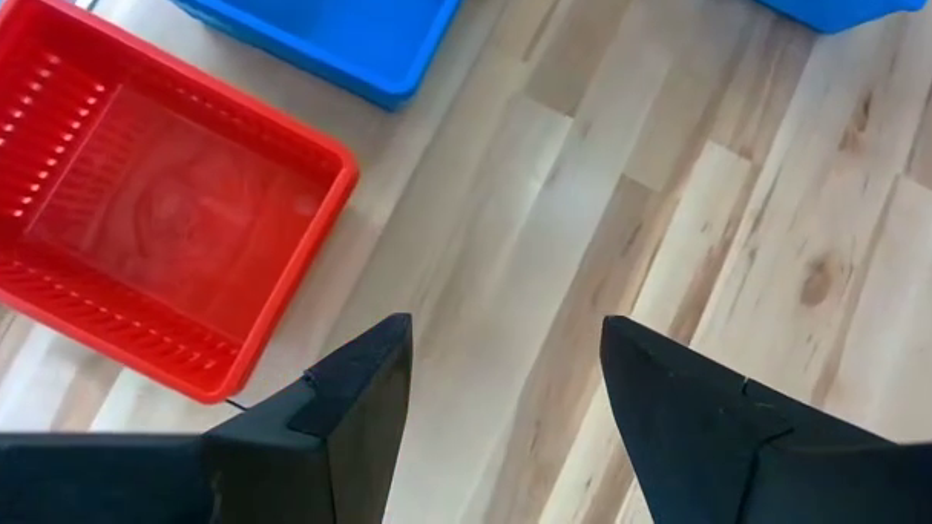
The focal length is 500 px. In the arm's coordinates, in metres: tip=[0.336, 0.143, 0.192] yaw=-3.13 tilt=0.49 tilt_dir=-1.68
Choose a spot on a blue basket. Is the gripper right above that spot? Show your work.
Blue basket: at (353, 25)
Going straight down, the gripper lands at: (468, 328)
Gap right in the image ≈ -0.070 m
Gap up in the image ≈ 0.179 m
Image right, in the arm's axes = (cos(yaw), sin(yaw)) = (cos(-3.13), sin(-3.13)) = (-1.000, -0.012)
Image up, in the arm's axes = (-sin(yaw), cos(yaw)) = (0.012, -1.000)
Move = gap right · image right + gap up · image up = -0.070 · (-1.000, -0.012) + 0.179 · (0.012, -1.000) = (0.072, -0.178) m
Goal = tip + move = (0.336, 0.143) + (0.072, -0.178) = (0.408, -0.035) m
Length of the move = √(0.072² + (-0.178)²) = 0.192 m
Lined up (within 0.02 m)? 0.192 ≥ 0.02, so no
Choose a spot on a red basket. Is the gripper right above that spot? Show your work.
Red basket: at (163, 193)
Going straight down, the gripper lands at: (468, 328)
Gap right in the image ≈ -0.166 m
Gap up in the image ≈ 0.073 m
Image right, in the arm's axes = (cos(yaw), sin(yaw)) = (cos(-3.13), sin(-3.13)) = (-1.000, -0.012)
Image up, in the arm's axes = (-sin(yaw), cos(yaw)) = (0.012, -1.000)
Move = gap right · image right + gap up · image up = -0.166 · (-1.000, -0.012) + 0.073 · (0.012, -1.000) = (0.167, -0.071) m
Goal = tip + move = (0.336, 0.143) + (0.167, -0.071) = (0.503, 0.072) m
Length of the move = √(0.167² + (-0.071)²) = 0.181 m
Lined up (within 0.02 m)? 0.181 ≥ 0.02, so no
